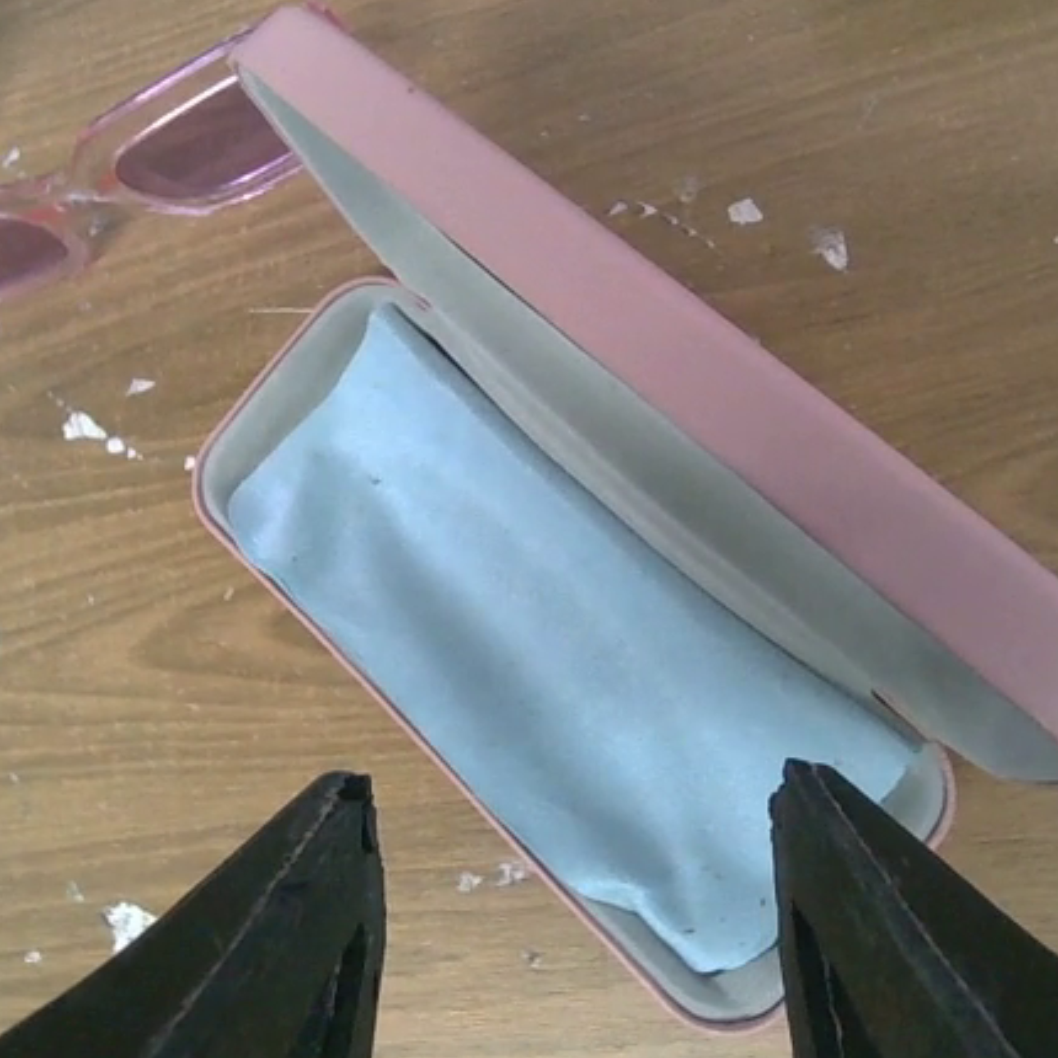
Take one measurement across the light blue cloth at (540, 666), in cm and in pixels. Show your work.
Physical span ≈ 5.7 cm
Edges: (454, 768), (645, 543)
Span in the image = √((645 − 454)² + (768 − 543)²) = 295 px
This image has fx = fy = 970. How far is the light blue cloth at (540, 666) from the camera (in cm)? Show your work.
Distance from the camera = focal length × physical span / span in the image = 970 × 5.7 / 295 = 18.7 cm
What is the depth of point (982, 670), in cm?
10.4
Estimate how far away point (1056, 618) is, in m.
0.103
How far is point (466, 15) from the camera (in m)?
0.234
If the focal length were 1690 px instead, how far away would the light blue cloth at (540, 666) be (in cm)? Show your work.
Distance from the camera = focal length × physical span / span in the image = 1690 × 5.7 / 295 = 32.7 cm
